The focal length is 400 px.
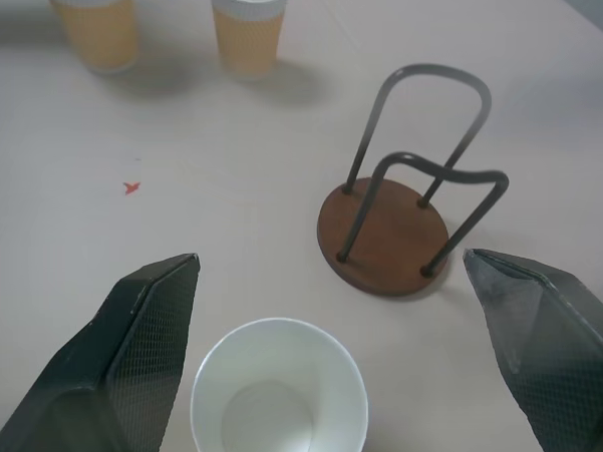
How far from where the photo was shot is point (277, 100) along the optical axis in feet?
1.234

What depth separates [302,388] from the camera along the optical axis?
23.1cm

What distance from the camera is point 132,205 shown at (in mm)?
288

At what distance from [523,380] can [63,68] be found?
0.421 metres

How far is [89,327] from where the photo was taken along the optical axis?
6.5cm

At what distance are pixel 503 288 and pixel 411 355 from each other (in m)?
0.189

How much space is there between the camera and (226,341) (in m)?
0.187

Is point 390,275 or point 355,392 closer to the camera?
point 355,392

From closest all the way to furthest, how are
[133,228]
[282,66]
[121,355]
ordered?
[121,355] → [133,228] → [282,66]

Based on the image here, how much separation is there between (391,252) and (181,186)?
168 millimetres

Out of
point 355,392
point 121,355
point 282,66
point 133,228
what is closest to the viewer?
point 121,355

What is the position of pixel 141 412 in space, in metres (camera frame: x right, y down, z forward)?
(-0.027, 0.032, 0.066)

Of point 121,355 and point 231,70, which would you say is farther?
point 231,70

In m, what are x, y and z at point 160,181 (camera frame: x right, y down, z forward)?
(-0.109, -0.034, 0.304)

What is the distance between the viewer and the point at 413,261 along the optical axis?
293 mm

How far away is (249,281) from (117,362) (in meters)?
0.211

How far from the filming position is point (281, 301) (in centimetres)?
26.6

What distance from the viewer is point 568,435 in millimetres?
67

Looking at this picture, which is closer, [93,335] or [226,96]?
[93,335]

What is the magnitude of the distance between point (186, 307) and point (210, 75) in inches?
13.40

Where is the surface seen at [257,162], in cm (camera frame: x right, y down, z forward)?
(-3.7, -5.3, 33.0)

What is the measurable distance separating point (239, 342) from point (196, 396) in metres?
0.032

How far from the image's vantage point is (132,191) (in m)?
0.295
